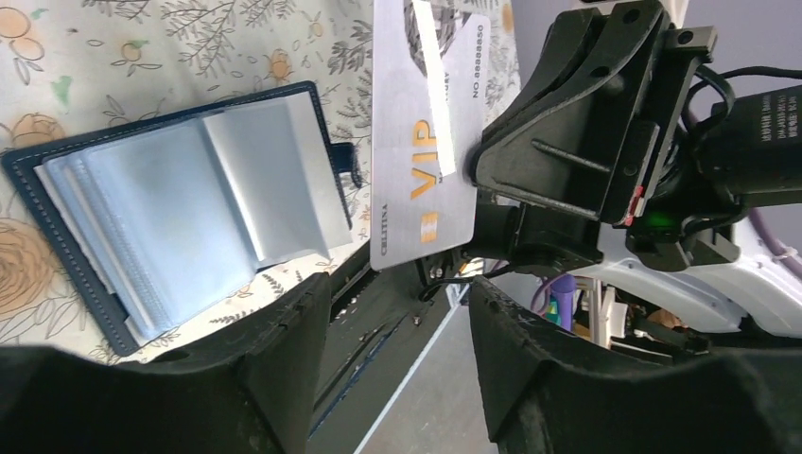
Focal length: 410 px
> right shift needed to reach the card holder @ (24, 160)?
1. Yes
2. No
2
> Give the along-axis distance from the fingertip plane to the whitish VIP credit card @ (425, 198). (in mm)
20 mm
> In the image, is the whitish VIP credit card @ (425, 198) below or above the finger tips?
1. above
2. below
1
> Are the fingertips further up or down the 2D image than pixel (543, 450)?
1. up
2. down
1
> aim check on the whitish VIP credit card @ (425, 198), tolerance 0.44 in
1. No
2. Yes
1
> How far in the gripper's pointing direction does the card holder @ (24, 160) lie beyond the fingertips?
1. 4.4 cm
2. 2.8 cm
1
